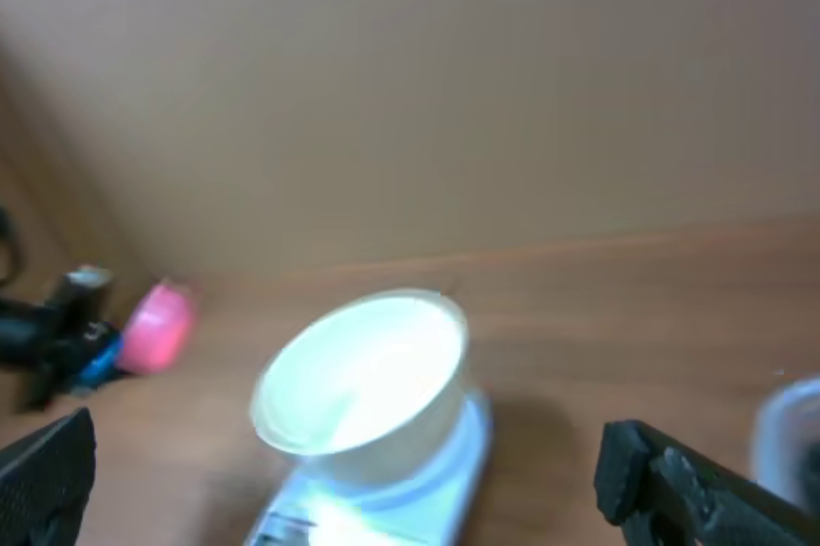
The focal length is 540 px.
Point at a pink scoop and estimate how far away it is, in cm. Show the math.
Position in the image: (157, 329)
Edges: (134, 372), (178, 293)
Size in the image = sqrt((178 - 134)^2 + (372 - 293)^2) = 90 px
True size: about 7.2 cm
Distance = focal length * true size / size in the image = 540 * 7.2 / 90 = 43.2 cm
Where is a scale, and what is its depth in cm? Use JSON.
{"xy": [403, 513], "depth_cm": 36.9}
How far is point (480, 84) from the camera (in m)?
0.584
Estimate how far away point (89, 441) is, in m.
0.094
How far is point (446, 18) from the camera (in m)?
0.561
